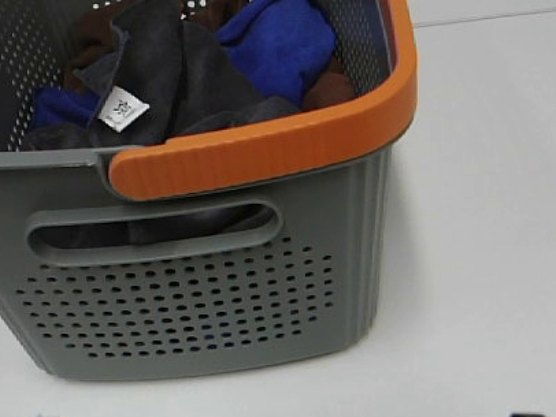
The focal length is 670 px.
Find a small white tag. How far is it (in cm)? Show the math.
Position in the image: (122, 111)
Endpoints: (112, 127), (132, 95)
Apparent size = sqrt((132 - 112)**2 + (127 - 95)**2) = 38 px
True size ~ 2.5 cm
Distance = focal length * true size / apparent size = 670 * 2.5 / 38 = 44.1 cm
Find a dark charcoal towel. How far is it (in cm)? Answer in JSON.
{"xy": [169, 74], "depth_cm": 46.9}
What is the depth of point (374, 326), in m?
0.451
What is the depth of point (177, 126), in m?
0.466
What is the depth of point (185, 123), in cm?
47.1
